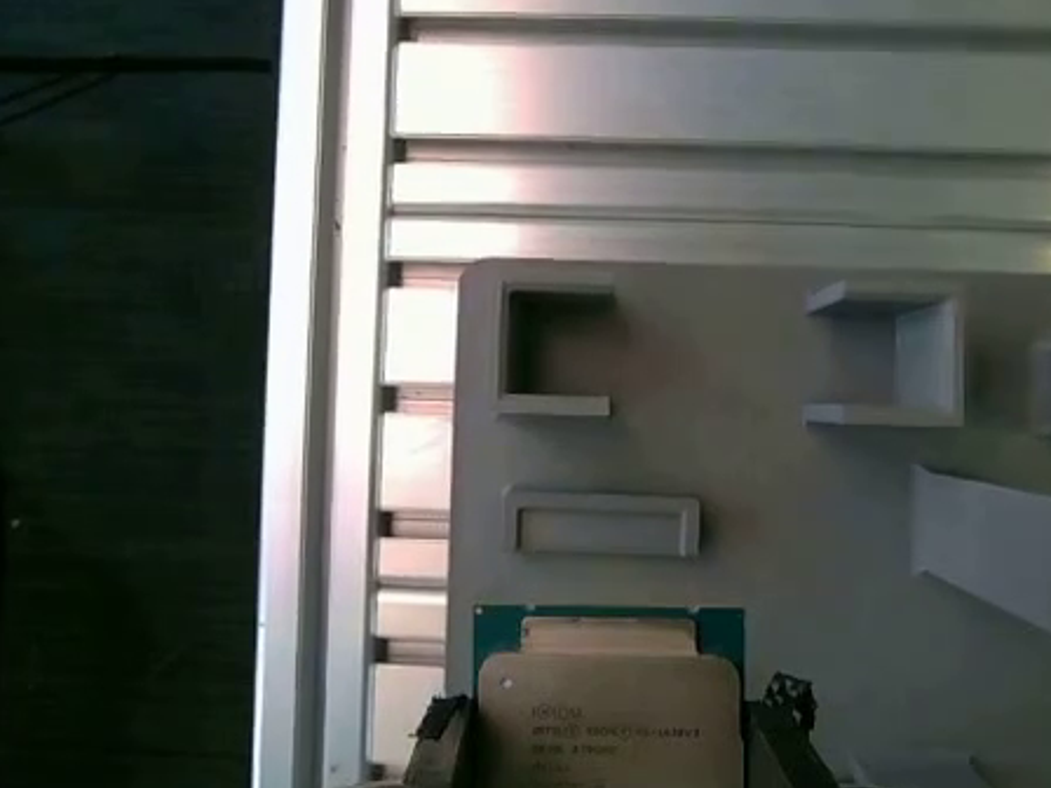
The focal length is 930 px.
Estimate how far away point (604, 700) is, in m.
0.15
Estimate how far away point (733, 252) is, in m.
0.29
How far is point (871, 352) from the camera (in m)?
0.28
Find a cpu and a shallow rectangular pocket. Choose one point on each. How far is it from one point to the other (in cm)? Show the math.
Cpu: pixel (608, 737), depth ≈ 15.0 cm
Shallow rectangular pocket: pixel (601, 524), depth ≈ 27.5 cm
Gap across the image ≈ 1.4 cm
Depth gap = 27.5 - 15.0 = 12.5 cm
Total distance = sqrt(gap across the image^2 + depth gap^2) = sqrt(1.4^2 + 12.5^2) = 12.6 cm
